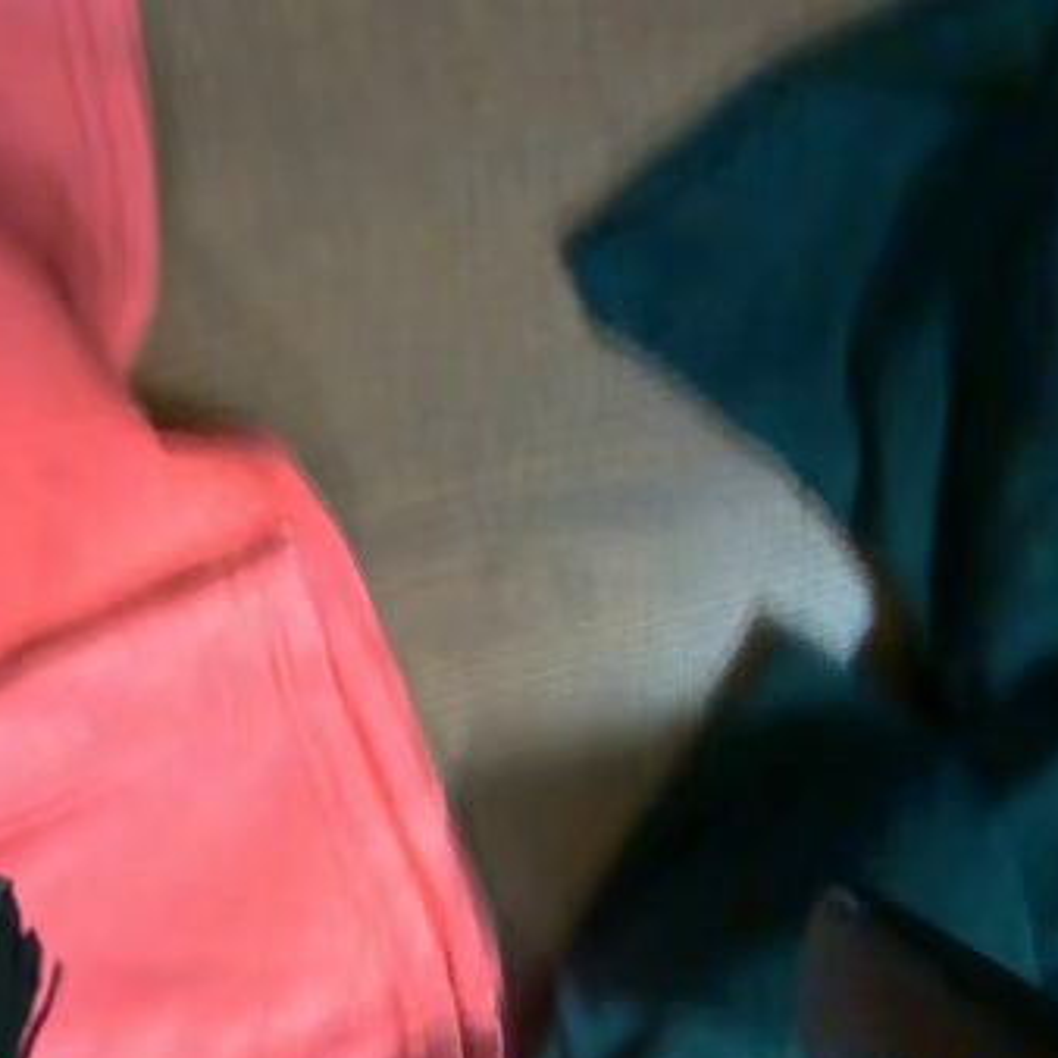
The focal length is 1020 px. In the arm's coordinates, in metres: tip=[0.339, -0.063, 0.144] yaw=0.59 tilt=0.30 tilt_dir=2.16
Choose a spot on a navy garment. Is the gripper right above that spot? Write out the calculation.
Navy garment: pixel (1018, 255)
Spot straight below the gripper: (415, 622)
Offset right in the image ≈ 0.125 m
Offset up in the image ≈ 0.085 m
Image right, in the arm's axes = (cos(yaw), sin(yaw)) = (cos(0.59), sin(0.59)) = (0.831, 0.556)
Image up, in the arm's axes = (-sin(yaw), cos(yaw)) = (-0.556, 0.831)
Move = offset right × image right + offset up × image up = 0.125 × (0.831, 0.556) + 0.085 × (-0.556, 0.831) = (0.057, 0.140) m
New position = tip + move = (0.339, -0.063) + (0.057, 0.140) = (0.396, 0.077) m
Length of the move = √(0.057² + 0.140²) = 0.151 m
Lined up (within 0.02 m)? 0.151 ≥ 0.02, so no
